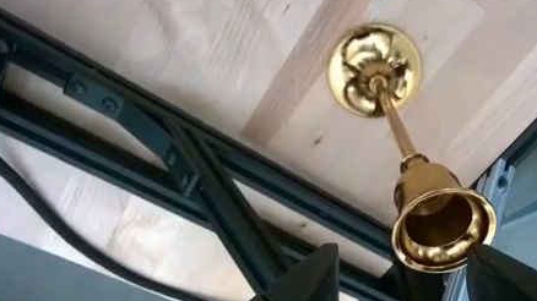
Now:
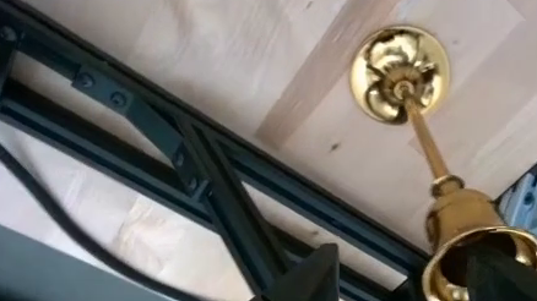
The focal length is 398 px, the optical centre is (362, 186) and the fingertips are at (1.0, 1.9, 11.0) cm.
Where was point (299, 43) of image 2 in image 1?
[279, 44]
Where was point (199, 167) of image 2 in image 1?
[189, 163]
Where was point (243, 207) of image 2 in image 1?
[236, 204]
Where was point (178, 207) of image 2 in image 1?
[171, 206]
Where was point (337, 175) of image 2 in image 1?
[321, 168]
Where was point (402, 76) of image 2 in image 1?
[376, 71]
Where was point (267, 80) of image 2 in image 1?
[251, 81]
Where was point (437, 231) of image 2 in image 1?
[402, 199]
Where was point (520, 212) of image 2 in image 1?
[494, 195]
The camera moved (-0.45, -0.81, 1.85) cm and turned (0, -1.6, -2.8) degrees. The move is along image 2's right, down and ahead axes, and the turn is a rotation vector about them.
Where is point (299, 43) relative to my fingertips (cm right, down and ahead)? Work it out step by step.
In image 1: (279, 44)
Lens distortion: small
Without the rotation = (279, 44) rotated by (0, 1.6, 2.8) degrees = (298, 41)
Parallax in y = 41 - 43 = -2 px, too small to triangulate
Estimated depth: about 26.4 cm
Right of the camera = (x - centre x) * depth / focal length = (299 - 362) * 26.4 / 398 = -4.2 cm
Down from the camera = (y - centre y) * depth / focal length = (43 - 186) * 26.4 / 398 = -9.5 cm
From the fingertips = (right, down, depth) - fingertips = (-4.2, -9.5, 26.4) - (1.0, 1.9, 11.0) = (-5.2, -11.4, 15.4) cm
Between the fingers? no
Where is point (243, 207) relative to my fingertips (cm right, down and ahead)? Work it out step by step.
In image 1: (236, 204)
Lens distortion: small
Without the rotation = (236, 204) rotated by (0, 1.6, 2.8) degrees = (247, 198)
Parallax in y = 198 - 207 = -9 px, too small to triangulate
Estimated depth: about 24.9 cm
Right of the camera = (x - centre x) * depth / focal length = (243 - 362) * 24.9 / 398 = -7.4 cm
Down from the camera = (y - centre y) * depth / focal length = (207 - 186) * 24.9 / 398 = 1.3 cm
From the fingertips = (right, down, depth) - fingertips = (-7.4, 1.3, 24.9) - (1.0, 1.9, 11.0) = (-8.4, -0.6, 13.9) cm
Between the fingers? no
